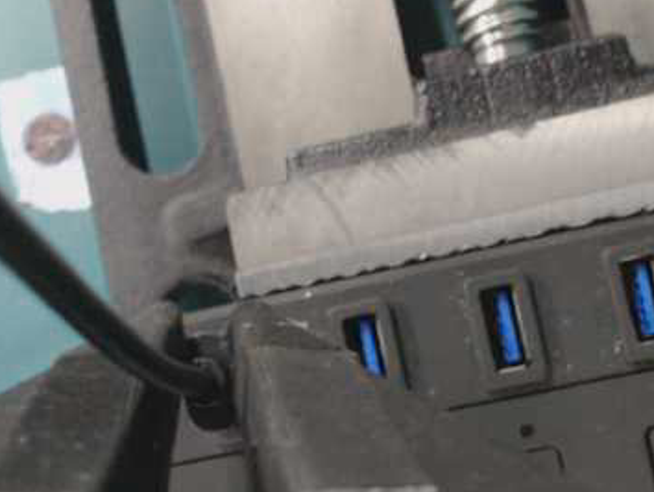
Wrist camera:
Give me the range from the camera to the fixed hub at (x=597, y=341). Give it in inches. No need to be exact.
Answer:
7 inches.
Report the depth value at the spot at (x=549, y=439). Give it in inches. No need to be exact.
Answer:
7 inches.
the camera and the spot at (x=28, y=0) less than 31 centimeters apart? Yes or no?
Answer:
Yes.
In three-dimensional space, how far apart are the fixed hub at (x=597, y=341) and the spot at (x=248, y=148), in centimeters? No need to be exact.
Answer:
7 centimeters.
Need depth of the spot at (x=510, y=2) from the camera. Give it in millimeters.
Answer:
201 millimeters.
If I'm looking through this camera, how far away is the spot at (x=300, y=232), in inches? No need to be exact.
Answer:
7 inches.
